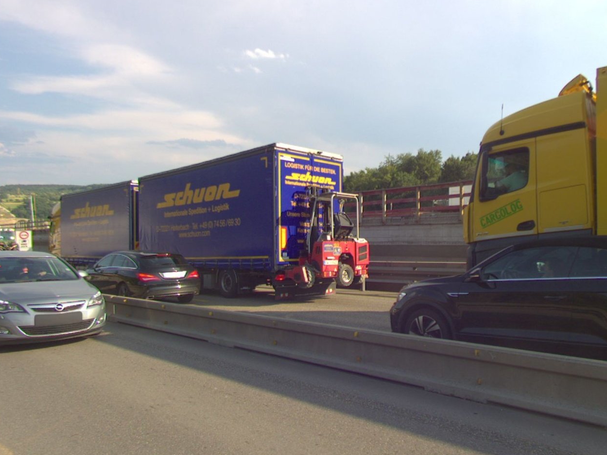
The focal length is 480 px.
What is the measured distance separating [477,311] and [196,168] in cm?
1186

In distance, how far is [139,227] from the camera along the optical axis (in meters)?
18.4

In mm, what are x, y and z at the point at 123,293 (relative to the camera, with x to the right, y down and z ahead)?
(-4339, 1553, 12206)

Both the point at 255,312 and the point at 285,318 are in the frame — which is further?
the point at 255,312

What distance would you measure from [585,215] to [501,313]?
2.91 m

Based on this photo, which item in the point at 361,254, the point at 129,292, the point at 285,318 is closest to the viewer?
the point at 285,318

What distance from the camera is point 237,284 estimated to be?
14.0 metres

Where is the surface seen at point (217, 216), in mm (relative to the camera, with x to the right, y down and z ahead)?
(-2463, -289, 14484)

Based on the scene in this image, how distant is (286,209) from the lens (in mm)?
12786

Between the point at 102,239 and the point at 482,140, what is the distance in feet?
55.9

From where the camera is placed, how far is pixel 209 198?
14.8 m

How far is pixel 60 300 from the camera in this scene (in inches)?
330

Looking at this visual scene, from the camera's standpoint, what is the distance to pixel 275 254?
1255cm

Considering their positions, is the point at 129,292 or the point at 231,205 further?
the point at 231,205

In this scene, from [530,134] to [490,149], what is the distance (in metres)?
0.67

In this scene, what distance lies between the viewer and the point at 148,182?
1772 cm

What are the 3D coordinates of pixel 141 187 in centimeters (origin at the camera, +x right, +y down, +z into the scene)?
(-568, -138, 1790)

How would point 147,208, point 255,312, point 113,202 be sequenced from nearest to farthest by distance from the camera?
point 255,312
point 147,208
point 113,202

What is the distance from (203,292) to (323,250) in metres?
3.19

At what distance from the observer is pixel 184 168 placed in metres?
15.7

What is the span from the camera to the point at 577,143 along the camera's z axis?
703 centimetres

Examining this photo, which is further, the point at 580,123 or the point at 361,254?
the point at 361,254

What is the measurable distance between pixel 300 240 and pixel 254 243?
4.00 ft
